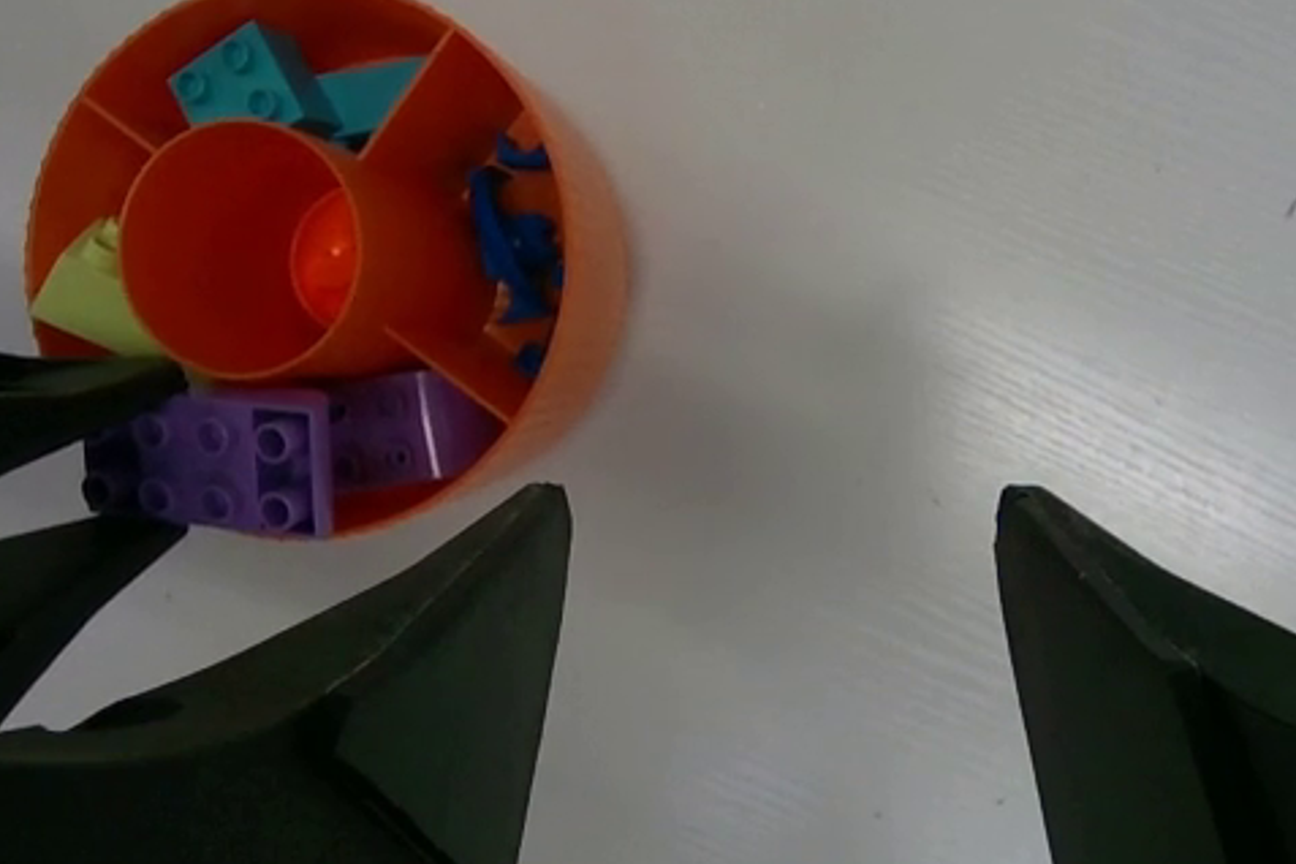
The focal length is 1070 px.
If you crop this photo a little at a time from the bottom edge, which of the teal lego at (251, 74) or the purple lego at (232, 460) gets cut off first? the purple lego
With the camera turning rightward, would whatever is at the centre of the current view leave the shot later or earlier than the teal lego at (251, 74)? later
